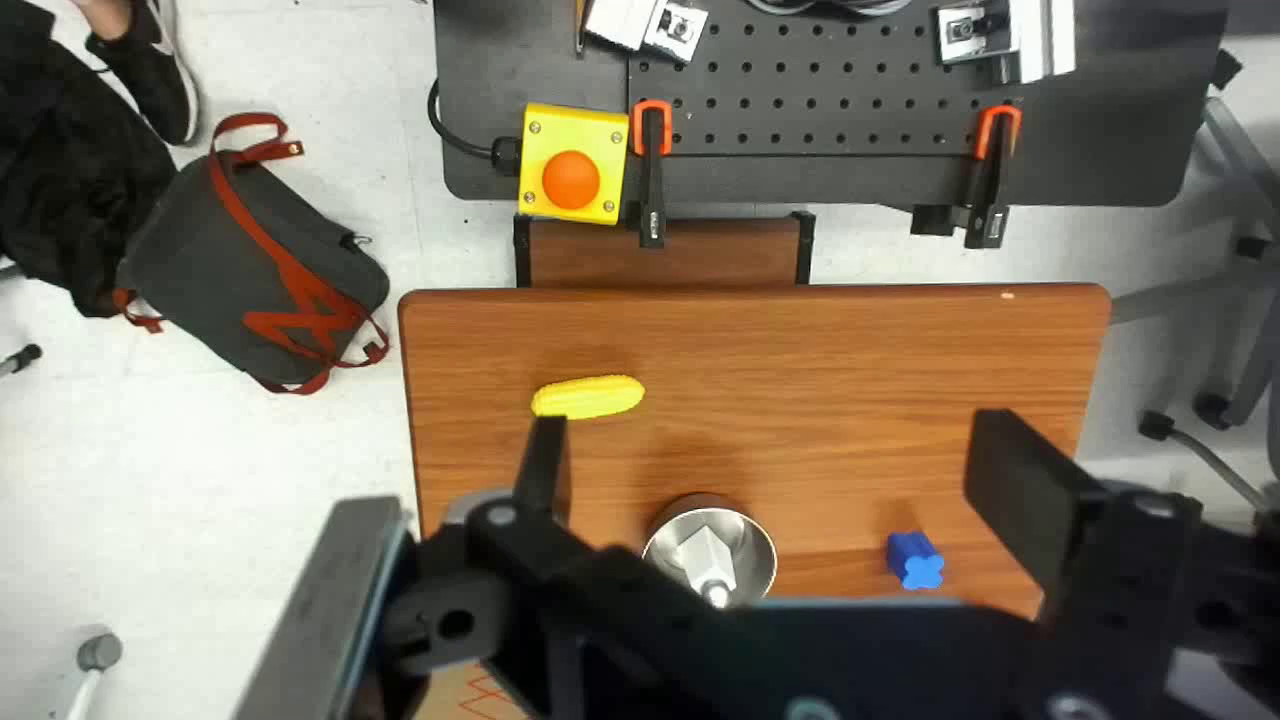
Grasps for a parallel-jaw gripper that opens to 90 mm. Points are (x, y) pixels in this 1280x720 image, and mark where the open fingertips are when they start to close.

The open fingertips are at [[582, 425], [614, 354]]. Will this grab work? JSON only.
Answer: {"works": true}

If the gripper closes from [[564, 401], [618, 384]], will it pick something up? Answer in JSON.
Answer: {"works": false, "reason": "finger_hits_object"}

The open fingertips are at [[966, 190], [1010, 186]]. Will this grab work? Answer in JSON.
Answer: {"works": true}

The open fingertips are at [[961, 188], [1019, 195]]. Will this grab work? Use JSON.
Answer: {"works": true}

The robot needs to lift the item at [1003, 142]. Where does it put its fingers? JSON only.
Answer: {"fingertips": [[969, 177], [1010, 180]]}

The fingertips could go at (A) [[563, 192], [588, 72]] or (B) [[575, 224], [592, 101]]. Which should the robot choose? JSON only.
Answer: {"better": "B", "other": "finger_hits_object"}

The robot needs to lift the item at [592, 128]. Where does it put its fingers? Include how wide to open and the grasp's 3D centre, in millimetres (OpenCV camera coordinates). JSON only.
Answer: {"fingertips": [[511, 156], [633, 170]], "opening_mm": 90, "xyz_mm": [-51, -146, 542]}

